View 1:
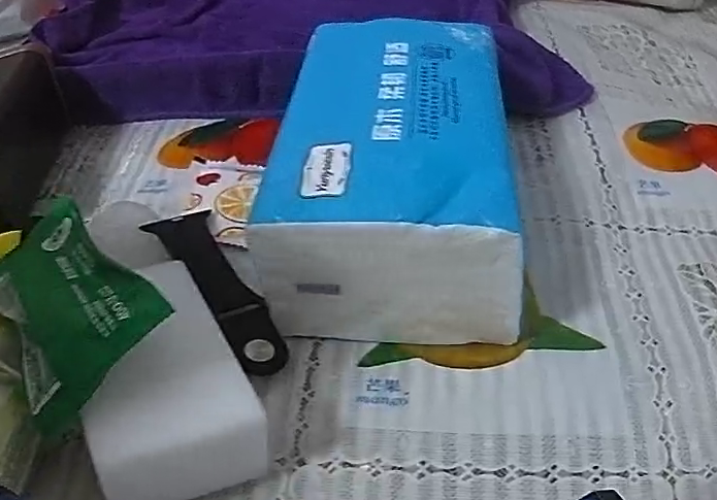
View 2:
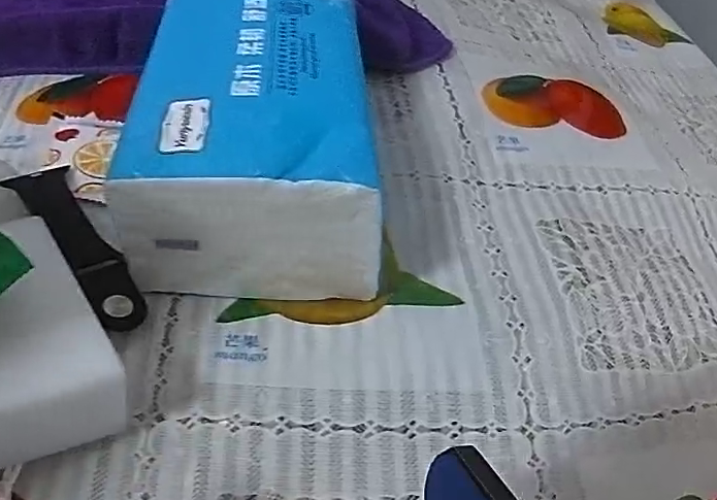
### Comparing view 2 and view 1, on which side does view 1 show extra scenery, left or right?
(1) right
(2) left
(2) left

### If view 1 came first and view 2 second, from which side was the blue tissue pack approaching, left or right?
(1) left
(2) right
(2) right

